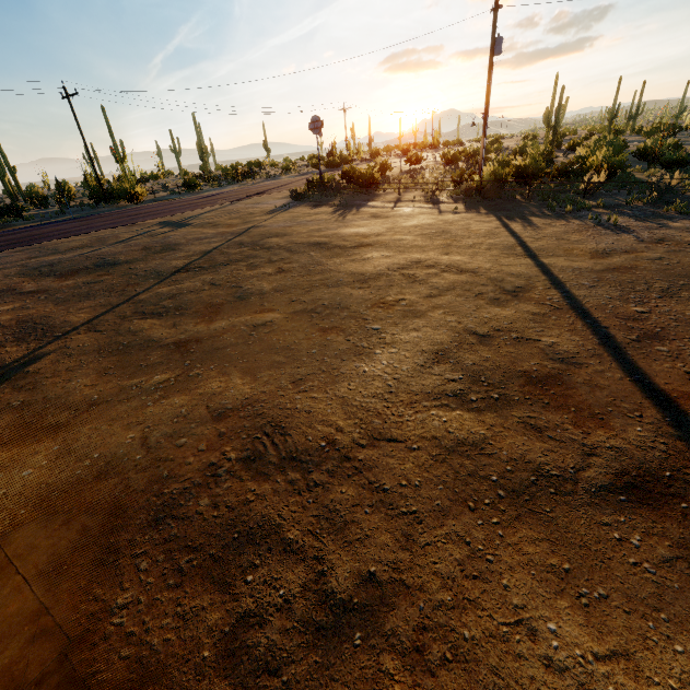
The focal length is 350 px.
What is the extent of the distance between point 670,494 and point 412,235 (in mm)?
11056

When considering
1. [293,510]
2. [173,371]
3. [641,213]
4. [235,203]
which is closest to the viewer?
[293,510]

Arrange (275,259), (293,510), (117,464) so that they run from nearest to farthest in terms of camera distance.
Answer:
(293,510)
(117,464)
(275,259)

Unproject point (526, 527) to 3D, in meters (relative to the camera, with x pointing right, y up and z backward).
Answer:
(1.63, -1.64, -3.15)

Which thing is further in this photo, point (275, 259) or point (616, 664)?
point (275, 259)

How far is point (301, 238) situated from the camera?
13290 millimetres

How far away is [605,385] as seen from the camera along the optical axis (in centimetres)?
480

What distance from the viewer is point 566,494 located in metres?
3.41

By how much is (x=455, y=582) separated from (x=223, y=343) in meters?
5.47

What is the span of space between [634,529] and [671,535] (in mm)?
275

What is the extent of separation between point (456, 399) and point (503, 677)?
2934 mm

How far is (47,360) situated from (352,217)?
42.9ft

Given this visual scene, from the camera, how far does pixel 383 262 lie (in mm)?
10177

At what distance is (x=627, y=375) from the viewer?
4977 millimetres

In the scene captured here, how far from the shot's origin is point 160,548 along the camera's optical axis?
3.27 m

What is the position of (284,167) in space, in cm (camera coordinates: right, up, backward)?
(-843, 2478, -4892)

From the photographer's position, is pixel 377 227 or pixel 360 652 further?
pixel 377 227

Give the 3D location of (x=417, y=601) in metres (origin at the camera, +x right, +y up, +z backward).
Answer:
(0.55, -1.96, -2.67)

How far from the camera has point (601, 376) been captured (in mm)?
4980

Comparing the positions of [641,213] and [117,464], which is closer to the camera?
[117,464]

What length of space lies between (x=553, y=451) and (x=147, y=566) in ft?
13.9

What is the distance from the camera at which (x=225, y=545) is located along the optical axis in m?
3.24

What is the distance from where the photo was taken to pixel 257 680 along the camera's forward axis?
7.78ft
